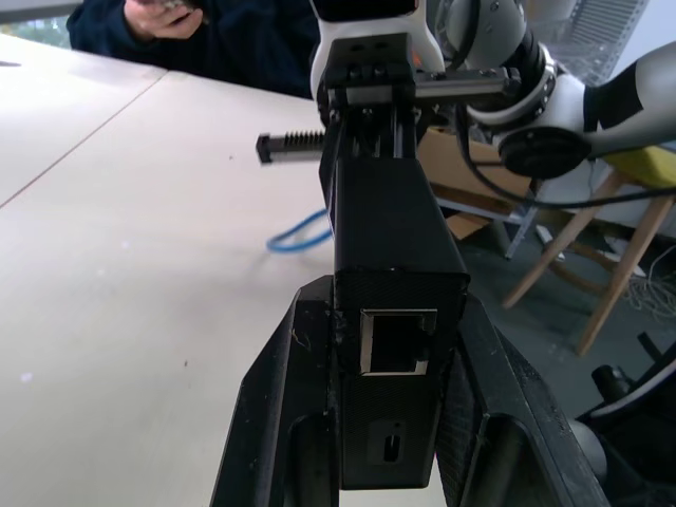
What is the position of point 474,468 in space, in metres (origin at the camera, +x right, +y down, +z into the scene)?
(0.021, 0.032, 0.063)

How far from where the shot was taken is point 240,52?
2.295 feet

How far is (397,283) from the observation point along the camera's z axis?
2.60 inches

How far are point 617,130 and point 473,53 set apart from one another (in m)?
0.125

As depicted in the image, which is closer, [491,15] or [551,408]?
[551,408]

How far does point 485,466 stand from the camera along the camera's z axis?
2.46 inches

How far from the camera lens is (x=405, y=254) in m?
0.069

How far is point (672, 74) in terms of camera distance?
0.267 metres

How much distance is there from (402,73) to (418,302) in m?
0.117

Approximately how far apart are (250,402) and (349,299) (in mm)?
22

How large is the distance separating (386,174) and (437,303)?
1.54 inches

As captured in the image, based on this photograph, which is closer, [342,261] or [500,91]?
[342,261]

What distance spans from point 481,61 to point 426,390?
0.252m

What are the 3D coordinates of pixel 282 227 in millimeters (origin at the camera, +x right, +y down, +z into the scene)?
(-49, -25, 369)

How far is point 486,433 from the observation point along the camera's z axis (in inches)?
2.37

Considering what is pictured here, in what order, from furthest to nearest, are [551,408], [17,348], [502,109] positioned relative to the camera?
[502,109]
[17,348]
[551,408]

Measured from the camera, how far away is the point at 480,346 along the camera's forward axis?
0.070m

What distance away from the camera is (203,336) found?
0.258 meters

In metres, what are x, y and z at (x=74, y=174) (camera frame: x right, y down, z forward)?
(-0.234, -0.073, 0.366)

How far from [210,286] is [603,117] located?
0.306 m

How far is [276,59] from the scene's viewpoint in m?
0.710

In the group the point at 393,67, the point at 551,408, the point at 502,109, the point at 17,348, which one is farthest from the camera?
the point at 502,109
